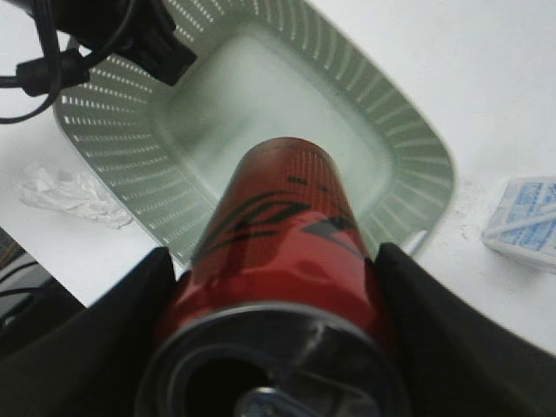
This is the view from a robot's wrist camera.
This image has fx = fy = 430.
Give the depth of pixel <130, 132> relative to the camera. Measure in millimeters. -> 322
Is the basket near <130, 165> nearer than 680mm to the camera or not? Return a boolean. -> True
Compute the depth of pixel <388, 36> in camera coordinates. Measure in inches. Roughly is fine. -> 14
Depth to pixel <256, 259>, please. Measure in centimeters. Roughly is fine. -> 9
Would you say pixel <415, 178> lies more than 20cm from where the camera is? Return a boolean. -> True
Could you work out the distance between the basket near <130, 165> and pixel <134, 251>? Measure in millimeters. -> 91
